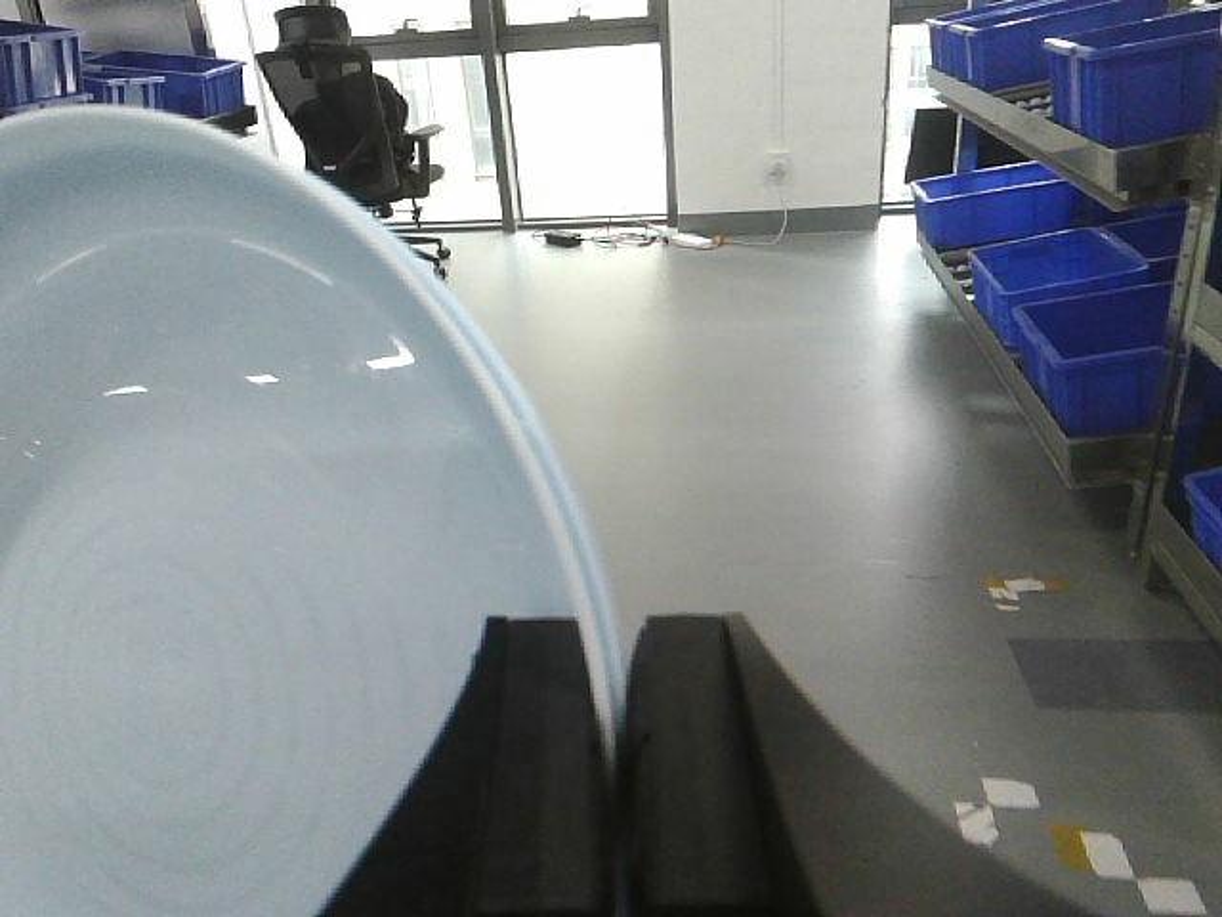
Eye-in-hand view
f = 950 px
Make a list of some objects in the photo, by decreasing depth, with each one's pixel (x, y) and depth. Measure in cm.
blue plastic crate: [1012, 201], 303.4 cm
blue plastic crate: [1070, 262], 251.0 cm
blue plastic crate: [1009, 52], 248.4 cm
blue plastic crate: [37, 62], 233.6 cm
blue plastic crate: [1096, 360], 182.8 cm
metal shelf rack: [1182, 167], 167.9 cm
blue plastic crate: [1146, 81], 165.5 cm

